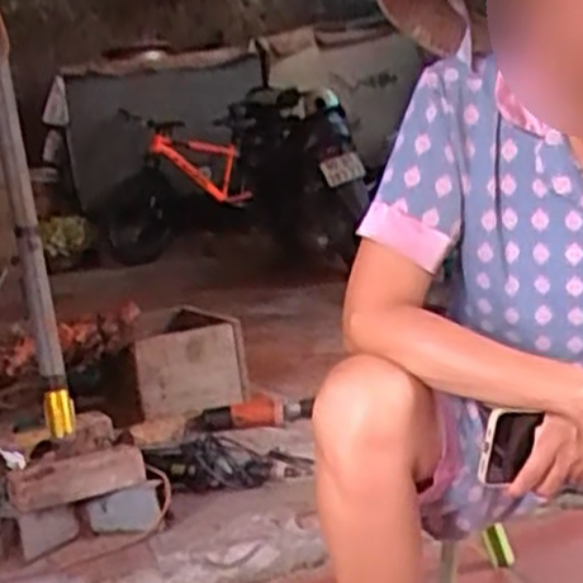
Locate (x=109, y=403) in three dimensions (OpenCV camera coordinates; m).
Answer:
(-0.440, 0.271, 2.262)

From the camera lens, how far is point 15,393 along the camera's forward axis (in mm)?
2284

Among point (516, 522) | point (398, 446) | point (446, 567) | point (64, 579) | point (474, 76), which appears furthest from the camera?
point (516, 522)

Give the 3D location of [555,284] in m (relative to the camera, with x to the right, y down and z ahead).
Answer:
(0.276, -0.007, 1.005)

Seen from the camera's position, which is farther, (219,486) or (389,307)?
(219,486)

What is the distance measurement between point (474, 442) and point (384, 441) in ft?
0.529

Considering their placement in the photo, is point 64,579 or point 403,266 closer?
point 403,266

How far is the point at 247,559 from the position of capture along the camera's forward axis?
150.3 centimetres

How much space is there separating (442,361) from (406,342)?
1.76 inches

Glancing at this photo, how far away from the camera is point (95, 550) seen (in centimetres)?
152.2

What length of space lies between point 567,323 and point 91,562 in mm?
870

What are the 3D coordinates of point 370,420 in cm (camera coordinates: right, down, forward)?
(7.4, 12.0, 88.6)

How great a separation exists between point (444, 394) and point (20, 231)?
33.11 inches

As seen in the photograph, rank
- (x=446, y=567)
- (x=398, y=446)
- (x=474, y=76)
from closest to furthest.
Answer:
(x=398, y=446)
(x=474, y=76)
(x=446, y=567)

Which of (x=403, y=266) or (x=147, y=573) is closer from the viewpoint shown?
(x=403, y=266)

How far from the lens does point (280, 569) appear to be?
153.6cm

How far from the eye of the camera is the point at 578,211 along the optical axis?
0.961 m

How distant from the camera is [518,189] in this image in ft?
3.177

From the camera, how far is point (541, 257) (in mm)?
1008

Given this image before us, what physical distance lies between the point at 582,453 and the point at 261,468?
3.109 feet

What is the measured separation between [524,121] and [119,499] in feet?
3.135

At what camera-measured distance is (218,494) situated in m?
1.748

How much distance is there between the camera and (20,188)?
1.560 m
